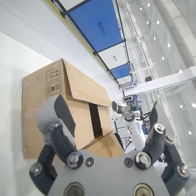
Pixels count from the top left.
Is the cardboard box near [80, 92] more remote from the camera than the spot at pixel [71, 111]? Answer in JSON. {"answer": true}
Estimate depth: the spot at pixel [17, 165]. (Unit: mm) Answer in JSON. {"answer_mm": 236}
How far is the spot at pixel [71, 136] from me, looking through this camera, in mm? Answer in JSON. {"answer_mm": 87}
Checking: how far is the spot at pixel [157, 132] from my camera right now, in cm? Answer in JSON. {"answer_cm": 7.3}
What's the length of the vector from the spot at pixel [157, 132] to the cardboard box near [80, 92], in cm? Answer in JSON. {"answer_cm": 22.8}
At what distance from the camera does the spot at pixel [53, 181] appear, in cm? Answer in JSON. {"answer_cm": 6.5}
